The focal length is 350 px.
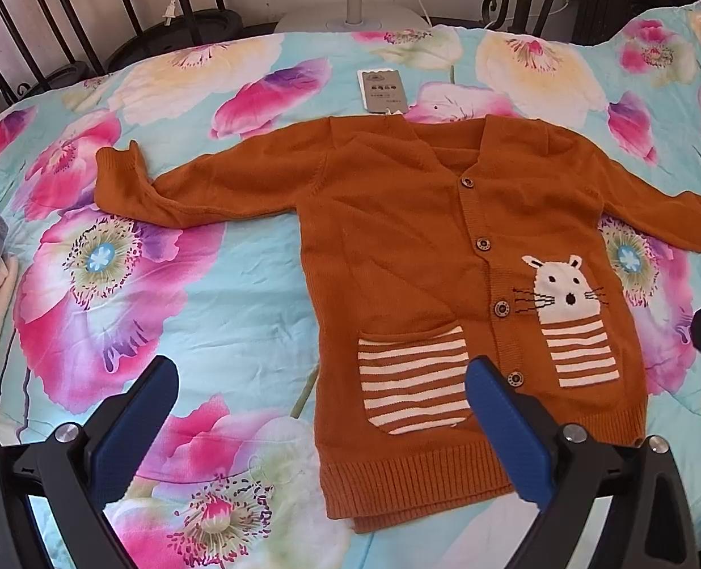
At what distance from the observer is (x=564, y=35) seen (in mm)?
664

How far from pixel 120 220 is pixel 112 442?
31.1cm

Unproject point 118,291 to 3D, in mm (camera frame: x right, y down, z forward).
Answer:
(-205, 9, 262)

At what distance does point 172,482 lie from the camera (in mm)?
194

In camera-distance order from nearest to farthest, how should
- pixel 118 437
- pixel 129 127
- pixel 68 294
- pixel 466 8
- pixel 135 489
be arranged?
pixel 118 437 → pixel 135 489 → pixel 68 294 → pixel 129 127 → pixel 466 8

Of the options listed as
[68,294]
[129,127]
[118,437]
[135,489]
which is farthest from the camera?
[129,127]

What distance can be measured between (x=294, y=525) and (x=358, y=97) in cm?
41.5

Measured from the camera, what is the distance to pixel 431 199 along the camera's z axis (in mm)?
297

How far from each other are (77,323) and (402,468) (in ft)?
0.978

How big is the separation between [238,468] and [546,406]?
21.5 cm

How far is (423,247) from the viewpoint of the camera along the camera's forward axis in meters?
0.284

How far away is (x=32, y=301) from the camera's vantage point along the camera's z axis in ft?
0.827

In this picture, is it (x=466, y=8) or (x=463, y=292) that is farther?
(x=466, y=8)

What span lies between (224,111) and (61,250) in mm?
246

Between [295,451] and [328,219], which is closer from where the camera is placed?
[295,451]

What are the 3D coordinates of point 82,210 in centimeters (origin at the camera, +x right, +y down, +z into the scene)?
(-29.5, -7.8, 29.7)

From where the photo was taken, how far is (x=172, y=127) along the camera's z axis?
1.141ft

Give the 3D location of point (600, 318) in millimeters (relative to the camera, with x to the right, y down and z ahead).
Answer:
(215, 33, 244)

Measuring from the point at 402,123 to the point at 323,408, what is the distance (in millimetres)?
281

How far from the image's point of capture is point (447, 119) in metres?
0.353

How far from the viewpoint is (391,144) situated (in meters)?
0.316

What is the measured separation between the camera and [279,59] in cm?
39.0

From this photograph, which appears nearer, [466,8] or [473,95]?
[473,95]
